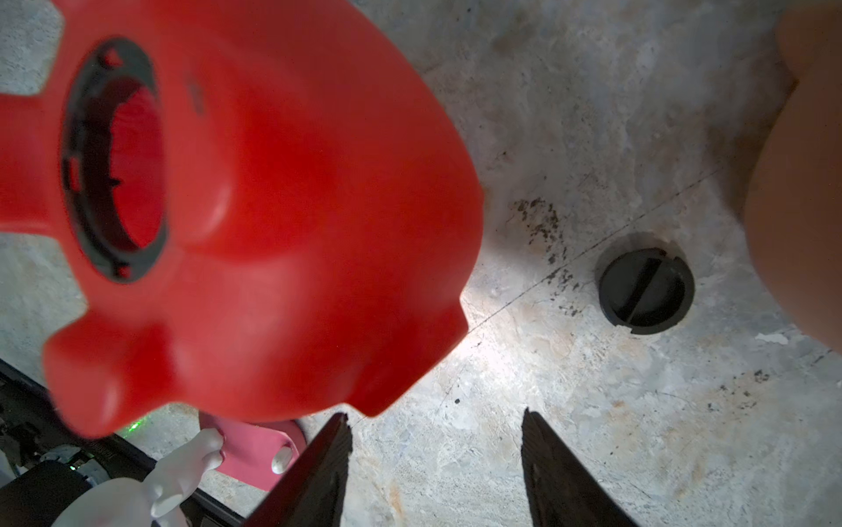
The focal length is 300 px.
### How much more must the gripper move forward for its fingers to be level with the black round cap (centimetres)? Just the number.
4.7

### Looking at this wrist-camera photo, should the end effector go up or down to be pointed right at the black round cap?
up

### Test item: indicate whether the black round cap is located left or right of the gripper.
right

